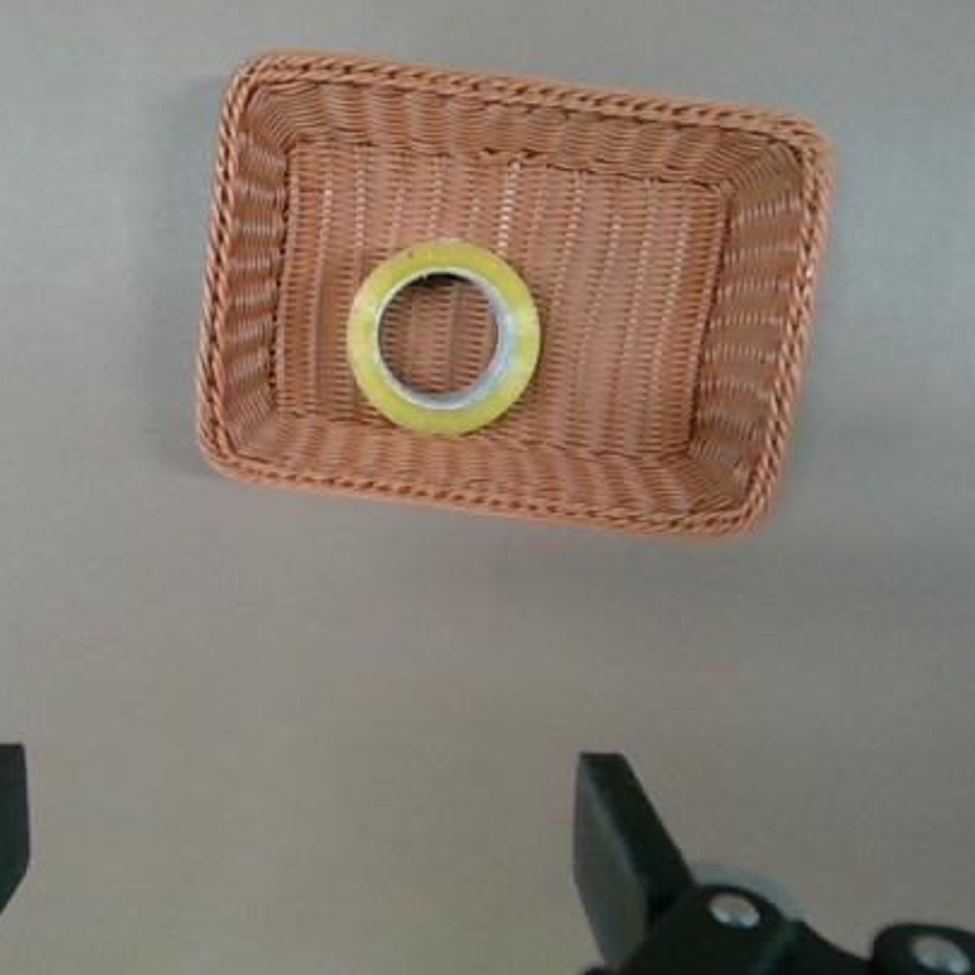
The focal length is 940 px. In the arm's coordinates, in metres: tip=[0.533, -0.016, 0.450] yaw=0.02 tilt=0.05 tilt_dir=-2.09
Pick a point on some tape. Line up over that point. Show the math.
Tape: pixel (463, 410)
Spot straight below the gripper: (364, 461)
Gap right in the picture ≈ 0.062 m
Gap up in the picture ≈ 0.030 m
Picture right, in the arm's axes = (cos(yaw), sin(yaw)) = (cos(0.02), sin(0.02)) = (1.000, 0.020)
Picture up, in the arm's axes = (-sin(yaw), cos(yaw)) = (-0.020, 1.000)
Move = gap right × picture right + gap up × picture up = 0.062 × (1.000, 0.020) + 0.030 × (-0.020, 1.000) = (0.061, 0.031) m
Target = tip + move = (0.533, -0.016) + (0.061, 0.031) = (0.594, 0.015) m
Length of the move = √(0.061² + 0.031²) = 0.068 m
Lined up to begin with (within 0.02 m)? 0.068 ≥ 0.02, so no
